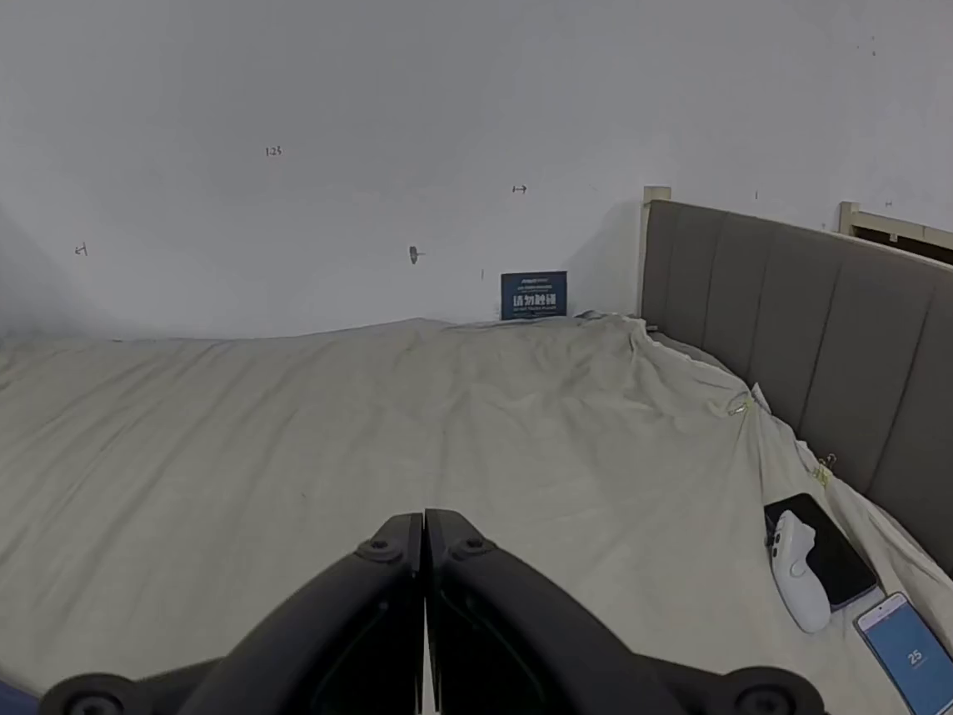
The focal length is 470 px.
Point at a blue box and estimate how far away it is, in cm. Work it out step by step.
Location: (524, 293)
Edge pixels: (502, 297), (566, 294)
Apparent size = √((566 − 502)² + (297 − 294)²) = 64 px
Physical size ≈ 17.6 cm
Depth = focal length × physical size ÷ apparent size = 470 × 17.6 ÷ 64 = 129.2 cm
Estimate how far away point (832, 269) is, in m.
0.483
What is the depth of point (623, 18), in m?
1.031
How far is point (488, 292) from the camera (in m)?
1.229
